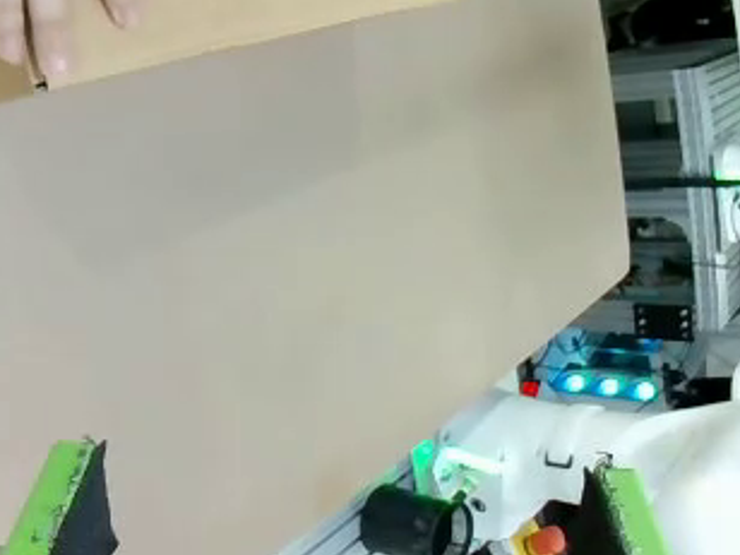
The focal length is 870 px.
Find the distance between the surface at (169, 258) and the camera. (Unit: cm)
56.3 centimeters
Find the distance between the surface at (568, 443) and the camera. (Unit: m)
0.944 meters
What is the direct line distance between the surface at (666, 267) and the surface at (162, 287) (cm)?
180.5 centimeters
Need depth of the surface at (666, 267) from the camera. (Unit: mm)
2130 millimeters
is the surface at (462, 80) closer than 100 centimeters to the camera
yes
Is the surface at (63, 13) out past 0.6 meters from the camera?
no
